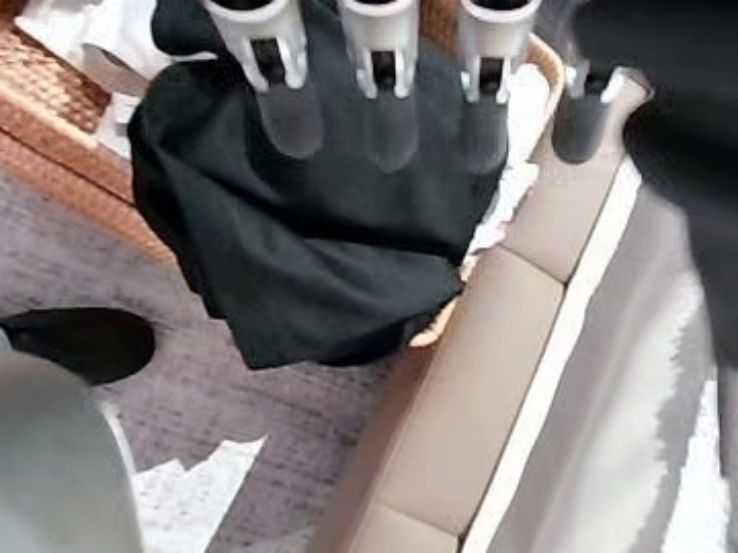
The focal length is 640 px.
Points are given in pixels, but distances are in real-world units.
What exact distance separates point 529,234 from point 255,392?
11.40 inches

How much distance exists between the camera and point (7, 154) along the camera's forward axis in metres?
0.51

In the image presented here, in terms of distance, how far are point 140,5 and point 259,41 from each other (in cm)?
37.7

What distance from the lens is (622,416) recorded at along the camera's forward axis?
365 millimetres

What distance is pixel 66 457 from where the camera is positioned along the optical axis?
0.528 ft

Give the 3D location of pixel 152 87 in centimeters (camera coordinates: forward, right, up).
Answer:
(38.2, -11.4, 10.0)

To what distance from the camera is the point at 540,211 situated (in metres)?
0.45

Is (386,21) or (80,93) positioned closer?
(386,21)

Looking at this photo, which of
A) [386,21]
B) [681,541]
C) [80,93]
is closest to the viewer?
[386,21]

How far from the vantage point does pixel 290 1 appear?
0.13 metres

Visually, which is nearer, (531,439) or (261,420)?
(531,439)

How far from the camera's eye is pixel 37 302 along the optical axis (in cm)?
55.9

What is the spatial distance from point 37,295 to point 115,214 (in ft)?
0.36

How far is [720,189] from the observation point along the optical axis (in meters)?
0.06

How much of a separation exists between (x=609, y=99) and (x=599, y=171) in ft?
1.11

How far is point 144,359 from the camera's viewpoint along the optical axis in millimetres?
560

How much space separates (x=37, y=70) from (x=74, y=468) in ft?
1.31

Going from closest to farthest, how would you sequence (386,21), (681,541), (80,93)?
(386,21) < (681,541) < (80,93)

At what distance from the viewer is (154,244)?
55.0 cm

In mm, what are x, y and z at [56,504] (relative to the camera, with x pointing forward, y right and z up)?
(146, -67, -50)

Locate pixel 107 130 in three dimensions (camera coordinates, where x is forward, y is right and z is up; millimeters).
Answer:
(468, -169, 94)

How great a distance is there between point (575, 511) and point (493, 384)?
9.8 cm

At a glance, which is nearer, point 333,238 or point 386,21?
point 386,21
